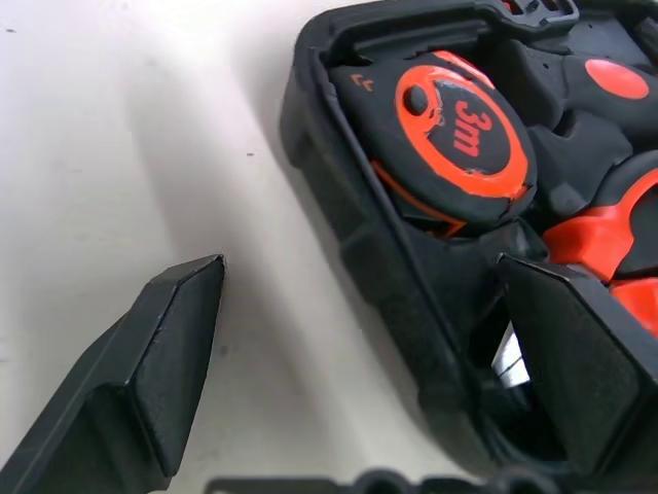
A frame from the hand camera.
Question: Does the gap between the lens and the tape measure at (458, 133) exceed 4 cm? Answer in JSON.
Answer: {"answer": true}

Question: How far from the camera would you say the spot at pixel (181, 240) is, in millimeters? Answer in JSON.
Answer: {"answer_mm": 102}

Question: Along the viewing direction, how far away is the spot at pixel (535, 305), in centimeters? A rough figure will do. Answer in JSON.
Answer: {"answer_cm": 8}

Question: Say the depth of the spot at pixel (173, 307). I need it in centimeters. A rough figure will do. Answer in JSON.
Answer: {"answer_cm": 7}

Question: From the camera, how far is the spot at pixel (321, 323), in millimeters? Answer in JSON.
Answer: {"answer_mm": 105}

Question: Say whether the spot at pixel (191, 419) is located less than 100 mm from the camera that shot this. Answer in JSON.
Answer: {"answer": true}

